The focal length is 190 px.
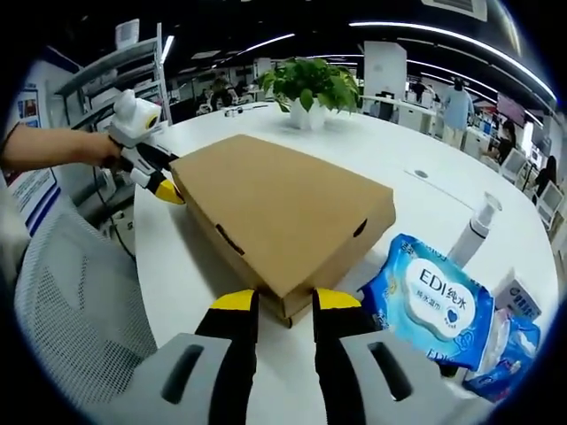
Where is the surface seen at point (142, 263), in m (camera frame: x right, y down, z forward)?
(-0.219, 0.083, 0.218)

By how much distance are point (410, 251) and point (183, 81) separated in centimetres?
701.8

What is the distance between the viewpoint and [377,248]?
0.225 meters

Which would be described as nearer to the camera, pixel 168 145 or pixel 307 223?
pixel 307 223

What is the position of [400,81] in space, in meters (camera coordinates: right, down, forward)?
(3.149, -3.485, 3.464)

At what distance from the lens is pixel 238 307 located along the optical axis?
8.6 centimetres

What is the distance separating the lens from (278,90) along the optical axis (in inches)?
22.29

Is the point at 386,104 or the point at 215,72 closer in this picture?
the point at 386,104

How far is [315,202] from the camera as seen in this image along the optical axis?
0.513ft

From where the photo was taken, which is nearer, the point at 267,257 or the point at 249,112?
the point at 267,257

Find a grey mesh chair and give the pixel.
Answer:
(71, 319)

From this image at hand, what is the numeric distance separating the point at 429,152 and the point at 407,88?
17.458ft

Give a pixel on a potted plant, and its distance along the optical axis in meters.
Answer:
(310, 84), 0.520 meters

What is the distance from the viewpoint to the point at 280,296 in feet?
0.322

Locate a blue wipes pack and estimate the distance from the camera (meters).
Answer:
[430, 297], 0.125 meters

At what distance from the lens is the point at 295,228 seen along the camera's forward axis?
0.136 metres

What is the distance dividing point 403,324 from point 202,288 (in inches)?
8.55

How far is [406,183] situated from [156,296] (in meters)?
0.492

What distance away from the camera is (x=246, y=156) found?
0.810ft

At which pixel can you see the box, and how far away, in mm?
(283, 208), 154 mm

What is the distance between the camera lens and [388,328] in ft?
0.386

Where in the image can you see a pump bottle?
[474,230]
